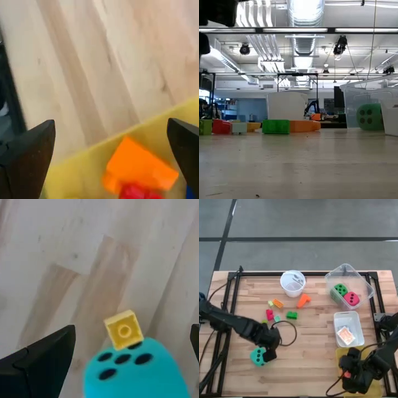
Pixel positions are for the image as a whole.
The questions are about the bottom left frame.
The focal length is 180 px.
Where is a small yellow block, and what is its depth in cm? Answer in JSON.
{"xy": [123, 330], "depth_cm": 18.4}
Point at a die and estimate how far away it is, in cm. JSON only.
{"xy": [130, 373], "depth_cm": 14.5}
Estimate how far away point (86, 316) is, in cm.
19.9
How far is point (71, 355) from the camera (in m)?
0.101
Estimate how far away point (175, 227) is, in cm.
20.1
